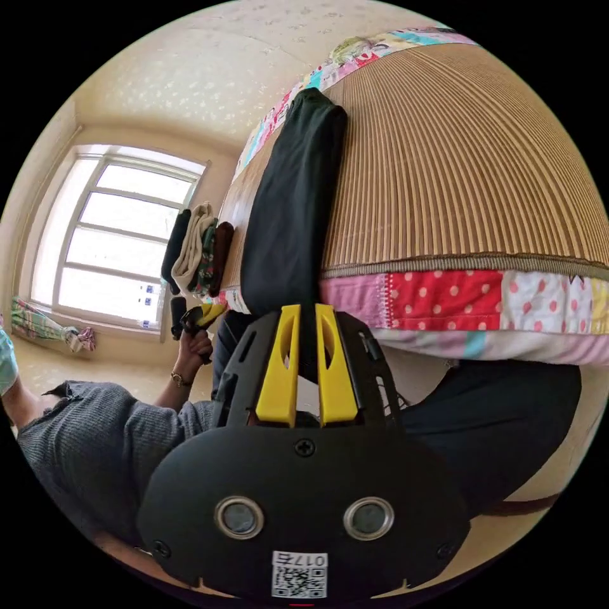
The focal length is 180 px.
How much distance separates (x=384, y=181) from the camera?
0.165m

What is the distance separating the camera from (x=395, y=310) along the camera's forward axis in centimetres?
16.6

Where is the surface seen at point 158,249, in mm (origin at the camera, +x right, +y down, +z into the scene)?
(-1433, -603, 1345)

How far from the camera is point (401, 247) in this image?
148 millimetres

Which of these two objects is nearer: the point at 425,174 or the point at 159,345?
the point at 425,174

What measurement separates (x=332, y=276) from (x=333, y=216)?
3.57 inches

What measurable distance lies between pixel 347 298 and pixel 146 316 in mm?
1903

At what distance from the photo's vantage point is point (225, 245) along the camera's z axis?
2.207 ft

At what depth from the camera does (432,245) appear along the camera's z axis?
12.6cm

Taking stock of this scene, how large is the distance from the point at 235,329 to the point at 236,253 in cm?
26.5

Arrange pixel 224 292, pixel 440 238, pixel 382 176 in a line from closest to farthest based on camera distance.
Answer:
pixel 440 238
pixel 382 176
pixel 224 292

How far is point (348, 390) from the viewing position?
2.65 inches

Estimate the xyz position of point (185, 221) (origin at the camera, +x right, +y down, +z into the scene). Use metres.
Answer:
(-0.479, -0.361, 0.569)

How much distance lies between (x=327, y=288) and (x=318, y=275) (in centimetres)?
2.4

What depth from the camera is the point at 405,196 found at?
145mm

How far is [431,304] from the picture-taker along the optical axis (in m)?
0.136

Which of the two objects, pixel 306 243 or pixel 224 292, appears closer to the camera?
pixel 306 243

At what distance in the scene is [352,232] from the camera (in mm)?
201

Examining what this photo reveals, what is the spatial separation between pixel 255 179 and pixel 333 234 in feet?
2.070

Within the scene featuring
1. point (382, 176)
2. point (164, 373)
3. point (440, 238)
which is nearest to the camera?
point (440, 238)

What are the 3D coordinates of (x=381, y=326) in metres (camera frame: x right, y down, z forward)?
(0.085, 0.017, 0.188)

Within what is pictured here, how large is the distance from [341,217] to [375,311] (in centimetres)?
13.0

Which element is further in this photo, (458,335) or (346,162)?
(346,162)
